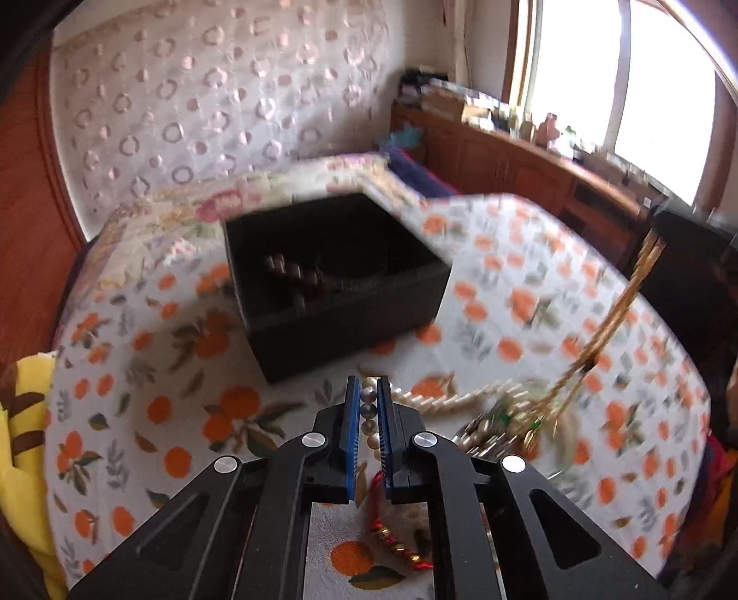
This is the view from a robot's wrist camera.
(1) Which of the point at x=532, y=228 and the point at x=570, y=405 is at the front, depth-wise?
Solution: The point at x=570, y=405.
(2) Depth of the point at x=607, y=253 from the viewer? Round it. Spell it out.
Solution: Ninety-nine centimetres.
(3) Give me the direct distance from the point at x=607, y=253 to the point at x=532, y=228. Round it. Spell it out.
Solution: One hundred fourteen centimetres.
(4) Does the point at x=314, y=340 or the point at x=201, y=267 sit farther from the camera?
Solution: The point at x=201, y=267.
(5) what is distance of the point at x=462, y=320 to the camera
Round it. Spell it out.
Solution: Twenty-two centimetres.
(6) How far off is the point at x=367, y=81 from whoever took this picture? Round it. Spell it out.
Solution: One hundred fifty-four centimetres.
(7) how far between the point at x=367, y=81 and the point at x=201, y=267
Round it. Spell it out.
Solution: Two hundred ten centimetres.
